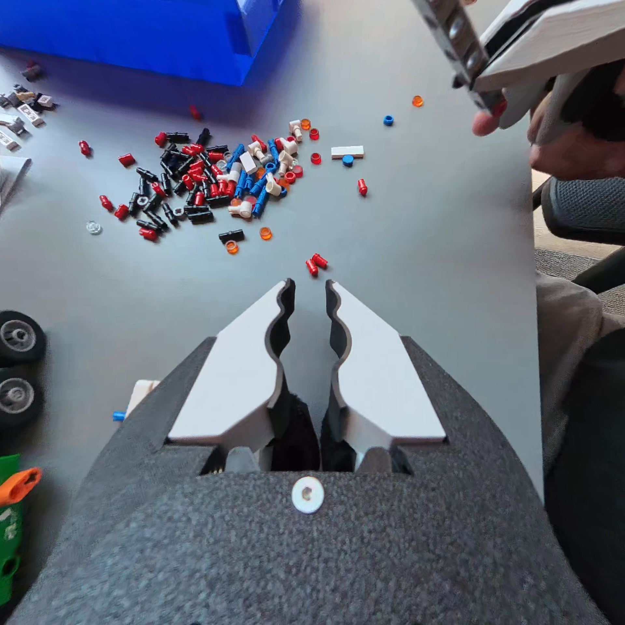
Input: Tell me if the surface at [353, 437] is nearer to the camera than 14 centimetres.
Output: Yes.
Input: does the surface at [410, 10] sit further than 60 centimetres away from the lens
Output: No.
Input: Between the surface at [410, 10] and the surface at [279, 439], how far is it? Use cm. Round it.
Output: 39
Input: Estimate depth: the surface at [191, 139]. Use cm. Round it.
Output: 21
Input: Next, the distance between the surface at [63, 75] and the surface at [191, 139]. Use cm. Round it.
Output: 15
